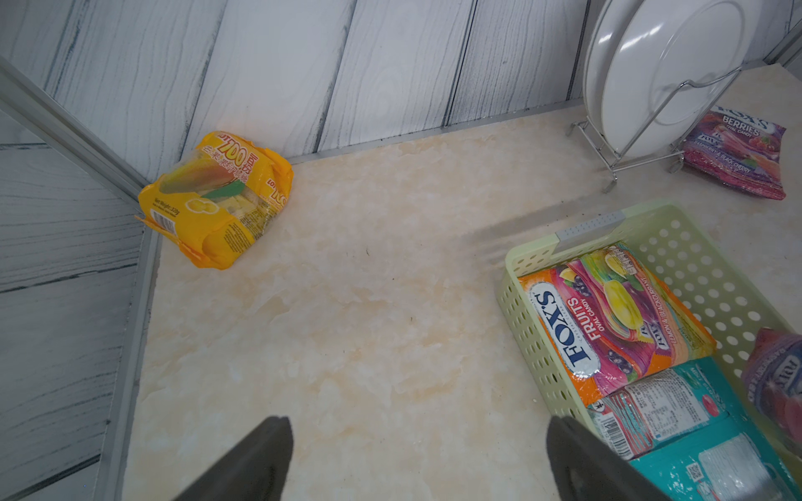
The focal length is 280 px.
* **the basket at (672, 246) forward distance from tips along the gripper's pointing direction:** 8.8 inches
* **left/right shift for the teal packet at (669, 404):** 9.8 inches right
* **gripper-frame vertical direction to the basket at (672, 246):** down
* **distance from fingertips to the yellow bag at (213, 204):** 14.9 inches
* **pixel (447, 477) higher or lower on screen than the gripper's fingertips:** lower
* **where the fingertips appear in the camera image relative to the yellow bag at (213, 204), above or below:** below
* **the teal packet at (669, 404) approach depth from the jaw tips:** 4.7 inches
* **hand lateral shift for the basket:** 11.5 inches right
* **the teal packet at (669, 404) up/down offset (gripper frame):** 5.6 inches down
